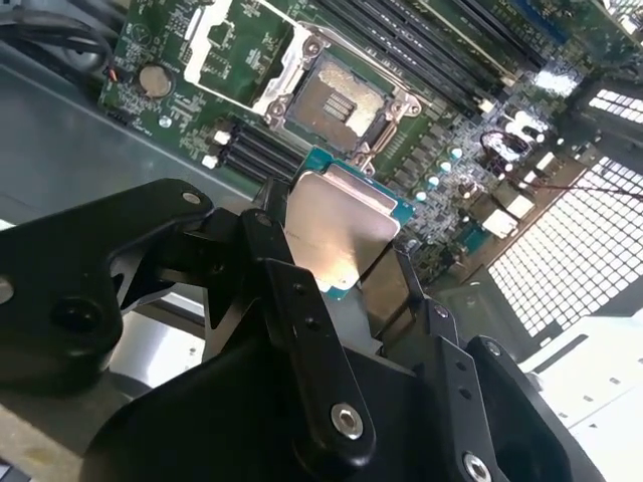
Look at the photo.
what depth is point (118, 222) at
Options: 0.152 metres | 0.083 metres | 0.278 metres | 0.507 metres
0.083 metres
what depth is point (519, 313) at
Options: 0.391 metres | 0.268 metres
0.268 metres
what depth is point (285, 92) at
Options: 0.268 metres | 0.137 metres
0.268 metres
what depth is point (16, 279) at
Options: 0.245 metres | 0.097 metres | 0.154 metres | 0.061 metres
0.061 metres
